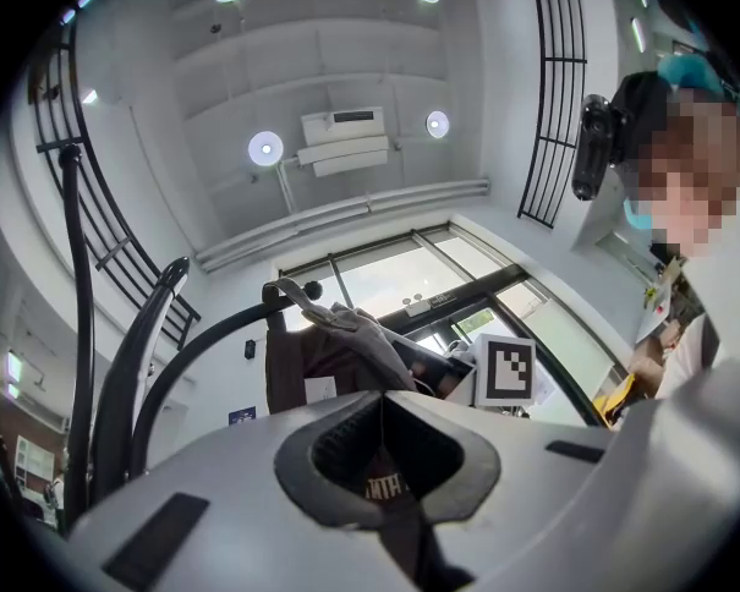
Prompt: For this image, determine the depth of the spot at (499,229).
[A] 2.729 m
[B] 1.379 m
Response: [A] 2.729 m

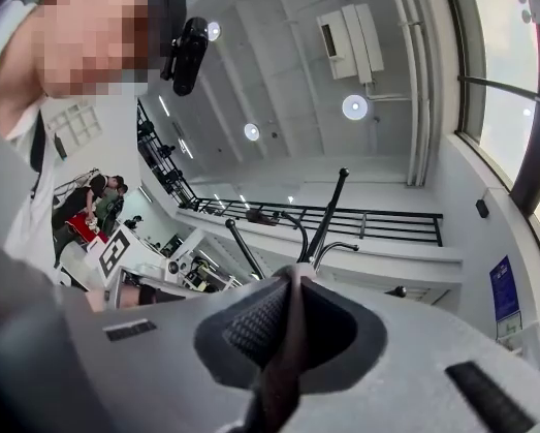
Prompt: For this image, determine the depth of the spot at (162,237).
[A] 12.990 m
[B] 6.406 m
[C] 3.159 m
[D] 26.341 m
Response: [B] 6.406 m

